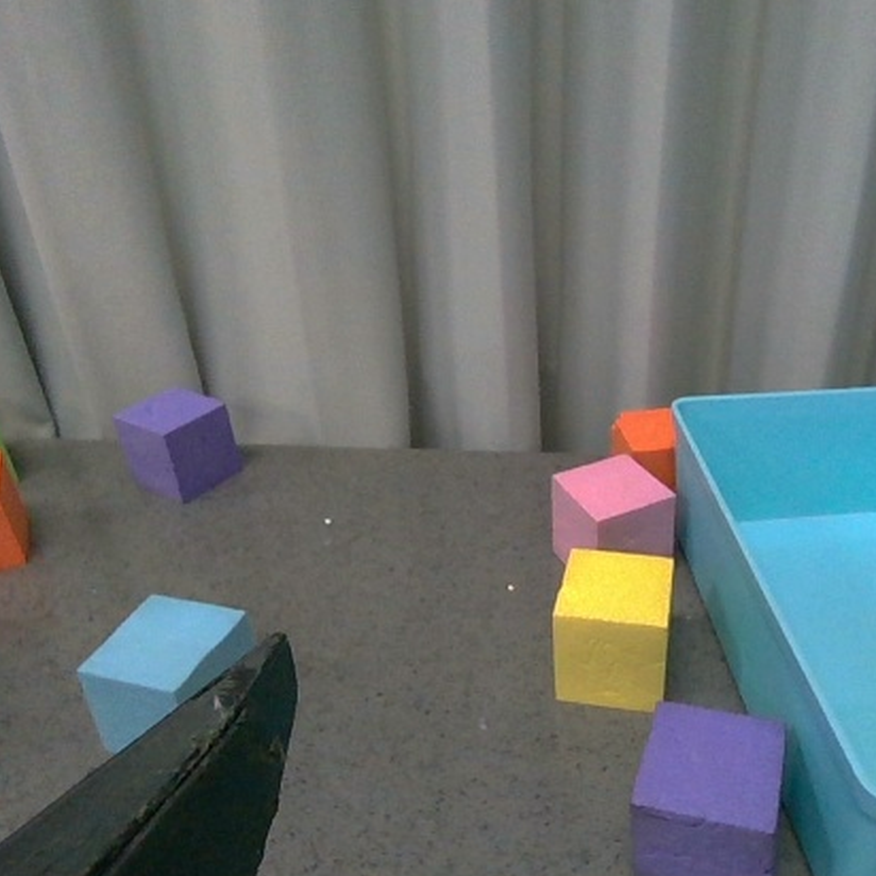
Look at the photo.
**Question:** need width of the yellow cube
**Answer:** Approx. 58 millimetres

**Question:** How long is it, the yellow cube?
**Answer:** Approx. 82 millimetres

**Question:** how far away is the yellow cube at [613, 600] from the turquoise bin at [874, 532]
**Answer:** Approx. 259 millimetres

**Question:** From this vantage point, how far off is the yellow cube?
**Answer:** Approx. 437 millimetres

